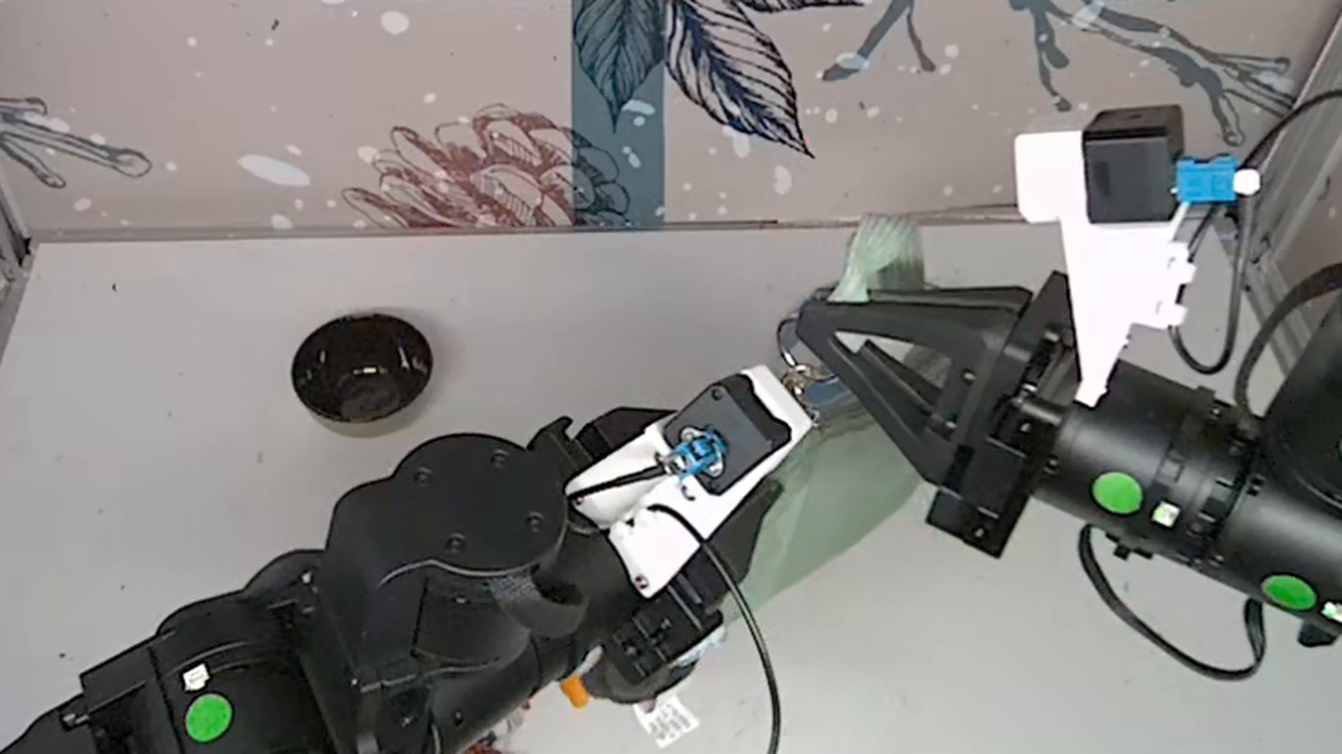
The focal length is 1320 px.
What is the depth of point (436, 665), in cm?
42.6
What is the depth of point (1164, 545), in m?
0.44
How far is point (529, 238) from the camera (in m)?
1.31
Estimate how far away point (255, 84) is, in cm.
115.7
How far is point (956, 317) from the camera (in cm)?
46.5
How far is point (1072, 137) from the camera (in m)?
0.41
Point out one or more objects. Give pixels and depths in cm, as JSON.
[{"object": "black bowl", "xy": [345, 362], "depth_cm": 107.6}]
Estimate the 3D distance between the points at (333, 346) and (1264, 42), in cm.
85.4
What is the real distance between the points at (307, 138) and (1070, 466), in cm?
90.0
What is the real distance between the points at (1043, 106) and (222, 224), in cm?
78.0
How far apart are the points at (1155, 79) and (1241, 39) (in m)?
0.08
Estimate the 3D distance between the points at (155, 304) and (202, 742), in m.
0.84
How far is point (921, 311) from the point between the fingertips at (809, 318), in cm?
4.5
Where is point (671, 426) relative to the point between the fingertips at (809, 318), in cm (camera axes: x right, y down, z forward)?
-5.6, 3.8, -4.3
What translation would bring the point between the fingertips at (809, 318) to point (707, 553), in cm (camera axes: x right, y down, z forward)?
-3.8, 9.1, 1.0
